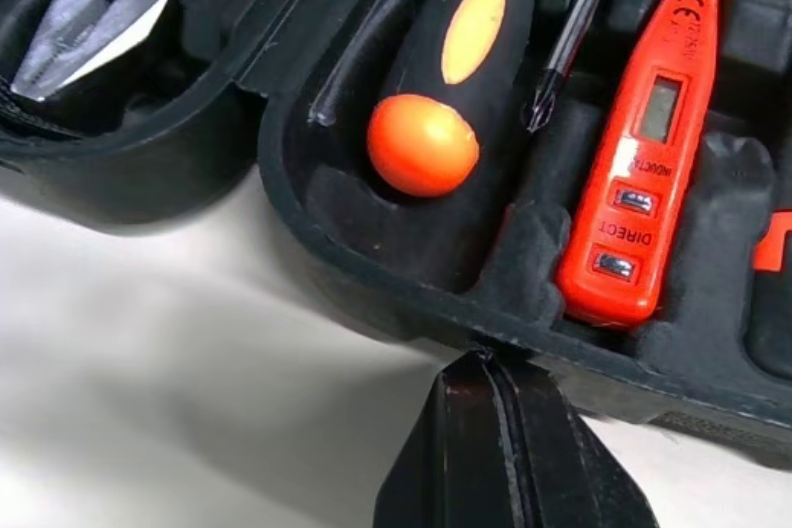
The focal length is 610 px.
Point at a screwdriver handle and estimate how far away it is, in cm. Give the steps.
Pixel: (447, 84)
Endpoints: (400, 52), (507, 100)
Apparent span = sqrt((507 - 400)**2 + (100 - 52)**2) = 117 px
Physical span ~ 2.4 cm
Distance from the camera = focal length * physical span / apparent span = 610 * 2.4 / 117 = 12.5 cm
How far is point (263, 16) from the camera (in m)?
0.116
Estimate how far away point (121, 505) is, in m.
0.102
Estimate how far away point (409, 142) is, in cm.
11.4
